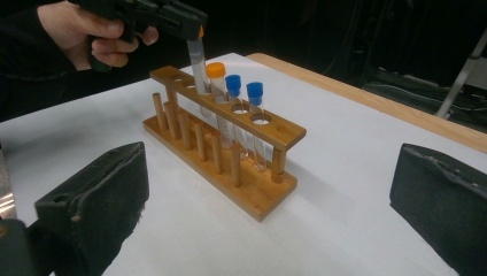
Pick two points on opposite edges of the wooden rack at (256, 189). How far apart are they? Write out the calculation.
Actual span ~ 21.0 cm
Opposite edges: (156, 114), (297, 182)
Span in the image = sqrt((297 - 156)**2 + (182 - 114)**2) = 157 px
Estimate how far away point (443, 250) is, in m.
0.066
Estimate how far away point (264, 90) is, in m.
0.499
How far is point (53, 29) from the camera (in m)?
0.269
